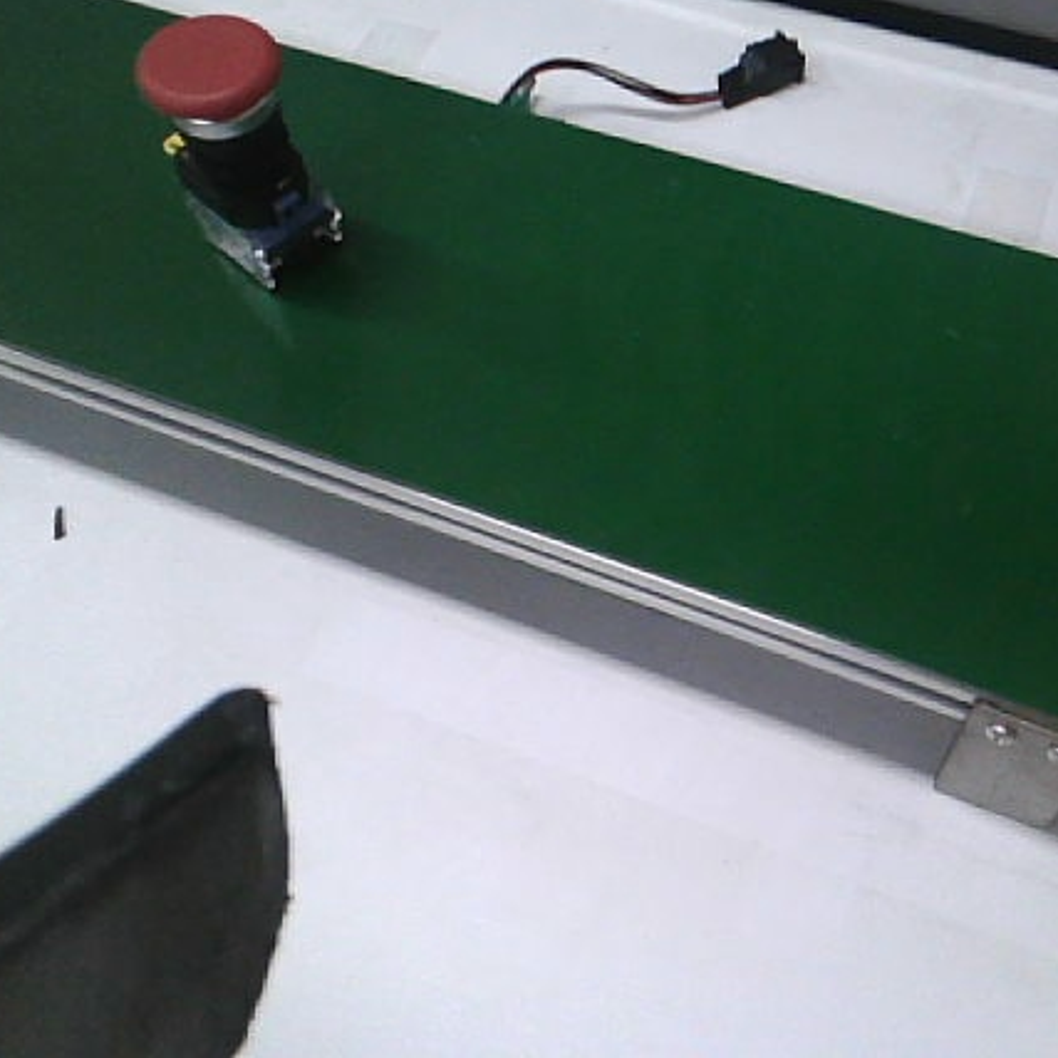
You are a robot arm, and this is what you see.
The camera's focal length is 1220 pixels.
the red button at (209, 68) breadth	0.037 metres
depth of the green conveyor	0.343 metres
